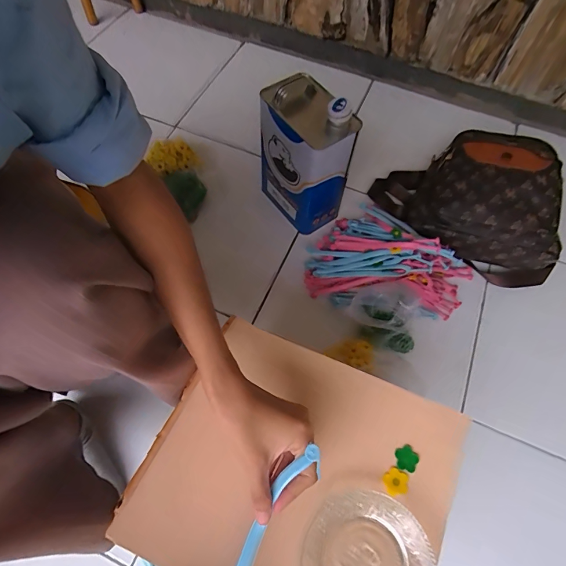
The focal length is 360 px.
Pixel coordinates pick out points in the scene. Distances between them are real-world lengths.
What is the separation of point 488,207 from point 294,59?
68.3 centimetres

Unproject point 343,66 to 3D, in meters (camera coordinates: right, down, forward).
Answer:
(0.158, -0.572, 0.954)

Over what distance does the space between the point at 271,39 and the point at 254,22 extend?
5.9 cm

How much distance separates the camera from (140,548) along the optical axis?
1.054ft

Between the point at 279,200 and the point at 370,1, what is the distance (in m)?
0.530

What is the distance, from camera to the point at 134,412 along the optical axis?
57.8cm

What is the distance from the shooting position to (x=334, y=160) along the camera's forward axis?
669 millimetres

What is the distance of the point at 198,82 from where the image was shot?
3.721 feet

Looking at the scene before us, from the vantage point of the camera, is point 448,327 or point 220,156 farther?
point 220,156

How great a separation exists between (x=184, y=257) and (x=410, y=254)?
0.453 meters

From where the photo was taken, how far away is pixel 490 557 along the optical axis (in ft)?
1.838

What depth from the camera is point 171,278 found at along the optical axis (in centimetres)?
31.4

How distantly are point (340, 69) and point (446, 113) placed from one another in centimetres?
30.4

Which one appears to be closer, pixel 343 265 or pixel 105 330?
pixel 105 330

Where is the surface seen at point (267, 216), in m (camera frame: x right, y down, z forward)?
(-0.037, -0.162, 0.880)

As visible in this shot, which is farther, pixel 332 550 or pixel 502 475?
pixel 502 475

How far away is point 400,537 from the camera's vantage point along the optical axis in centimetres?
32.6

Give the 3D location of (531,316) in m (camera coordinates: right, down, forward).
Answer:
(0.478, 0.064, 0.694)

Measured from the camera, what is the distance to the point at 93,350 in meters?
0.249

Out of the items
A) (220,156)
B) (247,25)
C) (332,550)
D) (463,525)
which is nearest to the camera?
(332,550)

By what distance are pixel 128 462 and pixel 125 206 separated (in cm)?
42.3

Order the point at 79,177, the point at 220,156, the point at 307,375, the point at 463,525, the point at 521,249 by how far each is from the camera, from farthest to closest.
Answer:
the point at 220,156
the point at 521,249
the point at 463,525
the point at 307,375
the point at 79,177

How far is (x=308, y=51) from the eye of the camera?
3.167 feet
